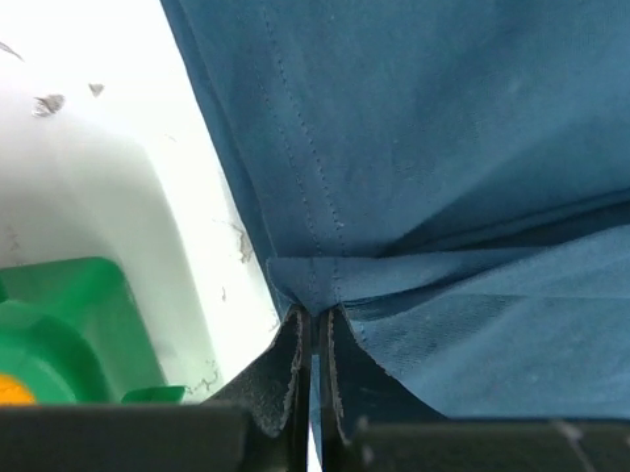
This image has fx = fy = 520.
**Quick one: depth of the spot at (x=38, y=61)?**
Somewhere near 138 millimetres.

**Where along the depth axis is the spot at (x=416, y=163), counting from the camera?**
148 millimetres from the camera.

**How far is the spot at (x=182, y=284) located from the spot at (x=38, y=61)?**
About 76 millimetres.

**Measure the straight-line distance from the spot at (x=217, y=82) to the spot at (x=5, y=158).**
Close to 68 millimetres.

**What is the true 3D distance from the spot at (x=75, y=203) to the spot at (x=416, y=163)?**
I'd say 103 millimetres.

